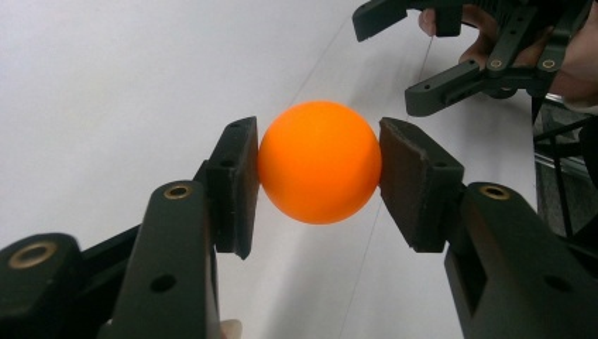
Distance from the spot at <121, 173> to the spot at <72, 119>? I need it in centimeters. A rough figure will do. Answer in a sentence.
In the real scene, the spot at <72, 119> and the spot at <121, 173> are separated by 6 cm, point to point.
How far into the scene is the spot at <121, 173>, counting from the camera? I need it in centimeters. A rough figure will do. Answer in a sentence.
From where the picture was taken, the spot at <121, 173> is about 20 cm away.
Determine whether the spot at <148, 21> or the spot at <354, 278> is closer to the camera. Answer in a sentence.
The spot at <148, 21> and the spot at <354, 278> differ in depth, and the closer of them is the spot at <354, 278>.
